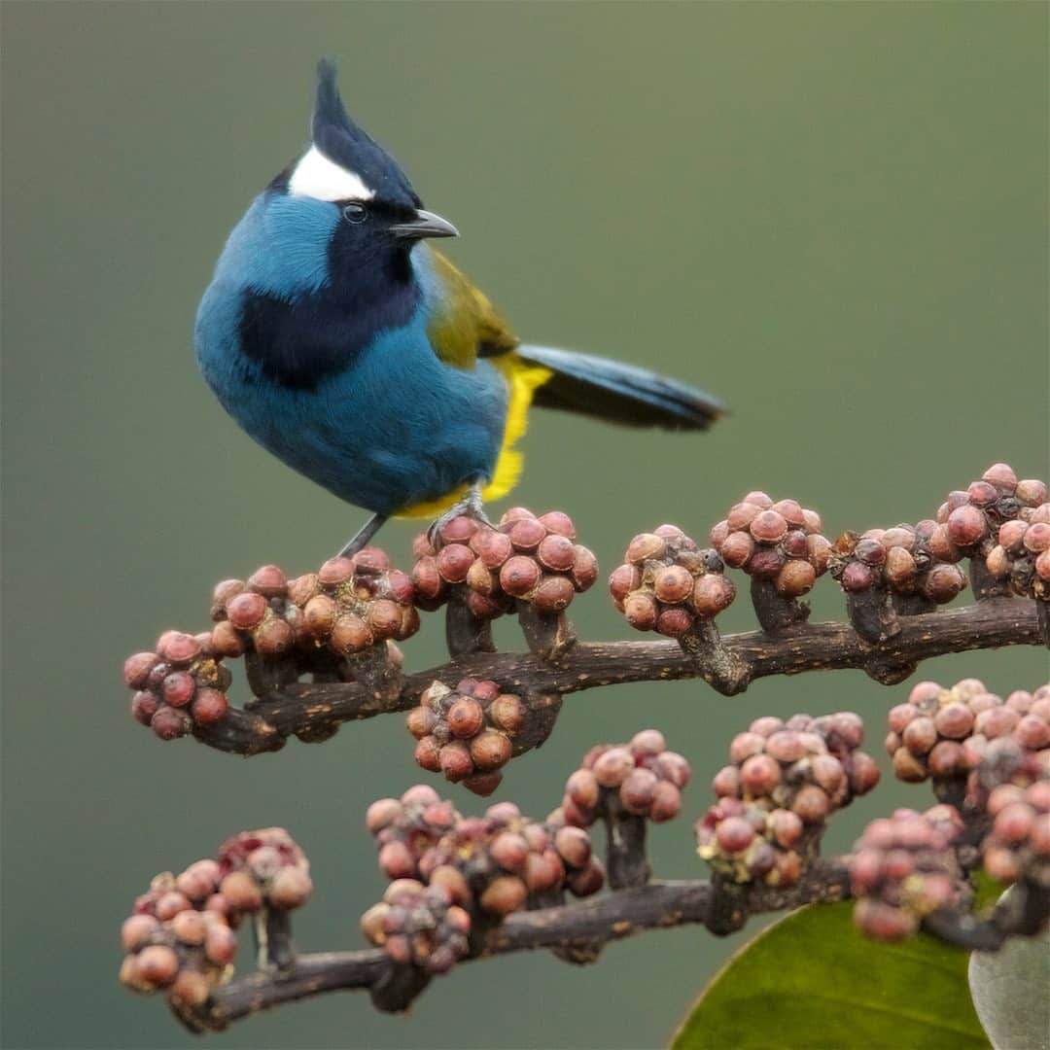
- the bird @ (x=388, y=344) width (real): 7 cm.
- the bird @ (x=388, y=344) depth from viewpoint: 55 cm.
